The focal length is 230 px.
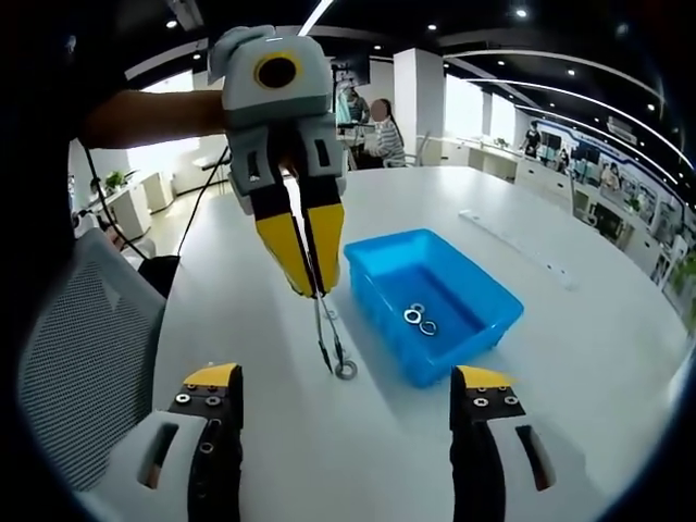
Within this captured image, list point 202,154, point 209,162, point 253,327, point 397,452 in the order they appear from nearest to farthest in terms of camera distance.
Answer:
point 397,452 < point 253,327 < point 209,162 < point 202,154

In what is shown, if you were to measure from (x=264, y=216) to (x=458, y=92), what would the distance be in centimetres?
545.2

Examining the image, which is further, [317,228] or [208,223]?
[208,223]

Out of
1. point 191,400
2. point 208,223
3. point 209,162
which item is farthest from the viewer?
point 209,162

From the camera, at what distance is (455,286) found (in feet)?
0.832

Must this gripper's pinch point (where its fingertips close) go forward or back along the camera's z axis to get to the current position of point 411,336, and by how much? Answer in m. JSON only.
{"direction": "forward", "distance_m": 0.035}

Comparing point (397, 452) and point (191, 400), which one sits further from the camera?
point (397, 452)

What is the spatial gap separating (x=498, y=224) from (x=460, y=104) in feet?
16.520

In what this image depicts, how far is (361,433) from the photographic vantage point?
13.9 cm

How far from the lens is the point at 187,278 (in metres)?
0.292

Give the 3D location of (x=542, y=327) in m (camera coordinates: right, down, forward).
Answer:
(0.238, 0.076, 0.202)

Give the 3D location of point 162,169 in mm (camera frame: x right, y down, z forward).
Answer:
(-3219, -1672, 2707)

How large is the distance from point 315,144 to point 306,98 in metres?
0.035

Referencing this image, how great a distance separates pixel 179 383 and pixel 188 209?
350.2cm

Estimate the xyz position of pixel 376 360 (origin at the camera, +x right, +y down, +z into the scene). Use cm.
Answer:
(2.5, 8.5, 19.5)

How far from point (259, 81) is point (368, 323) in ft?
0.754

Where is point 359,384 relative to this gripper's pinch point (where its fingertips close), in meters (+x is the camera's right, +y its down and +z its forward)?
(0.004, 0.038, 0.050)

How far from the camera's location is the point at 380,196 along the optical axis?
55.2cm

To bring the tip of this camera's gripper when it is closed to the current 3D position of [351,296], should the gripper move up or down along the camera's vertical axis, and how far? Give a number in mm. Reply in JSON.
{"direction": "up", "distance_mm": 27}

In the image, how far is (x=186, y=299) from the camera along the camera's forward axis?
25.4cm

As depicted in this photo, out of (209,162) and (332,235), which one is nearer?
(332,235)

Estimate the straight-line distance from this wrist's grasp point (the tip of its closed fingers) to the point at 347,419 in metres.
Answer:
0.062

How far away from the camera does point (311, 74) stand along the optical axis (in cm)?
10.7

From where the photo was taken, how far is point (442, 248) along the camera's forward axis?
267 mm

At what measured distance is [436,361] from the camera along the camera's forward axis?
0.454ft

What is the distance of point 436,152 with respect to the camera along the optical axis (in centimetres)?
333.3

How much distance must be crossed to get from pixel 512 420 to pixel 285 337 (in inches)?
8.04
